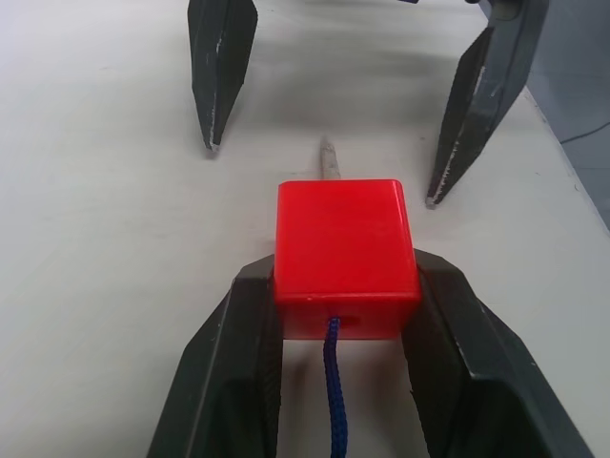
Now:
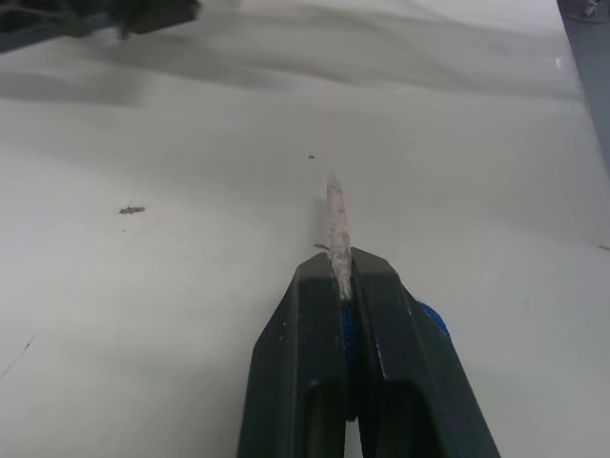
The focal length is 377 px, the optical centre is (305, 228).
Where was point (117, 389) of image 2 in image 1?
out of view
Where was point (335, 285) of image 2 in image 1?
on the gripper
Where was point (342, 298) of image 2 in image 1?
on the gripper
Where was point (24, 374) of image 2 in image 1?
out of view
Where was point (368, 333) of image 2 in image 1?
on the gripper
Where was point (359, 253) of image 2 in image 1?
on the gripper
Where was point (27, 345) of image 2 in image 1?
out of view
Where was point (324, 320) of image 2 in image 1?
on the gripper
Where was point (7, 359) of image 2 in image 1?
out of view
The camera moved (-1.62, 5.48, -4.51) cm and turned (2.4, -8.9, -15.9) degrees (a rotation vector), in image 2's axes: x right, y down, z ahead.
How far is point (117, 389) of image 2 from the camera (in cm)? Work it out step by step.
Match in image 1: out of view, so can't triangulate
Depth ≈ 9.6 cm
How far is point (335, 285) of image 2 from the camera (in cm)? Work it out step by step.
Match in image 1: it moves with the camera, so can't triangulate
Depth ≈ 7.3 cm
